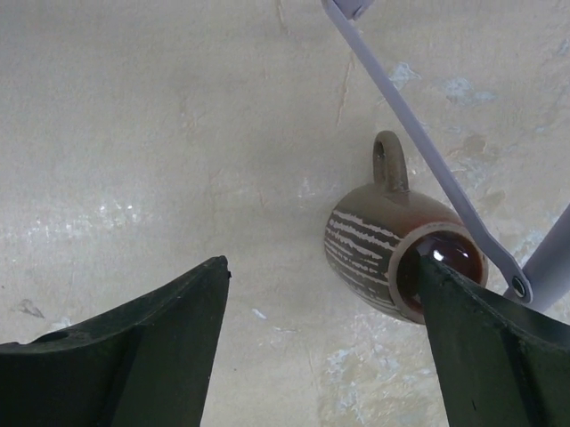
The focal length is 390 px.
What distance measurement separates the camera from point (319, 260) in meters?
0.23

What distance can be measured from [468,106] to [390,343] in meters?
0.15

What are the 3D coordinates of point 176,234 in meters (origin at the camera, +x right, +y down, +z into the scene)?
(-0.060, 0.012, 0.225)

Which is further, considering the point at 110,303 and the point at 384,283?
the point at 110,303

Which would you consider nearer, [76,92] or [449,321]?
[449,321]

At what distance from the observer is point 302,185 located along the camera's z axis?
8.81 inches

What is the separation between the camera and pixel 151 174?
0.22 meters

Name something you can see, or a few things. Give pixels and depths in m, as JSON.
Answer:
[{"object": "brown mug", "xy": [367, 252], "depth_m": 0.158}]

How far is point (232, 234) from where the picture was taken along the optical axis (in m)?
0.23

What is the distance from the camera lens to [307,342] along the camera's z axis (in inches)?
9.18

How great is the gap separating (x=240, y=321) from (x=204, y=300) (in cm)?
11.6

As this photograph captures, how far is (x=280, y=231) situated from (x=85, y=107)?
4.86 inches

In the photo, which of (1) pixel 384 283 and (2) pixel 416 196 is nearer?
(1) pixel 384 283

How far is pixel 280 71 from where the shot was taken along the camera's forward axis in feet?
0.71

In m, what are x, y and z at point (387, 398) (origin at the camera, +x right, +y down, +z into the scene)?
(0.066, 0.118, 0.238)

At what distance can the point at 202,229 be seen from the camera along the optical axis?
0.737 feet

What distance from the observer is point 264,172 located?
0.22m
